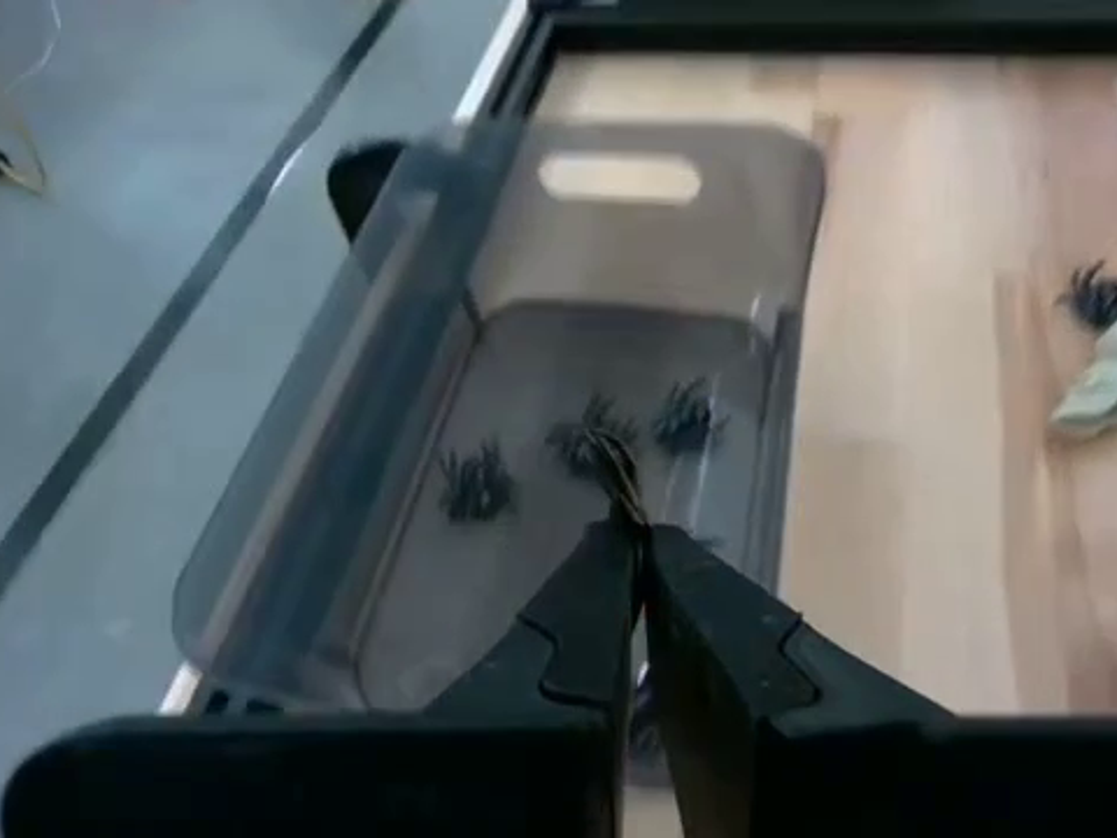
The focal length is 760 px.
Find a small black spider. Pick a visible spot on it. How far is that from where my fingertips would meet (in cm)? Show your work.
Where the fingertips would meet: at (639, 557), depth ≈ 11.0 cm
Small black spider: at (478, 496), depth ≈ 27.0 cm
Ahead = object depth - fingertip depth = 27.0 - 11.0 = 16.0 cm
Right of the fingertips ≈ -4.3 cm
Down from the fingertips ≈ 0.6 cm
Distance = √(ahead² + right² + down²) = √(16.0² + (-4.3)² + 0.6²) = 16.6 cm
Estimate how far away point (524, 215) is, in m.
0.303
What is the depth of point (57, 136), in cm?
209.0
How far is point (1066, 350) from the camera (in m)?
0.269
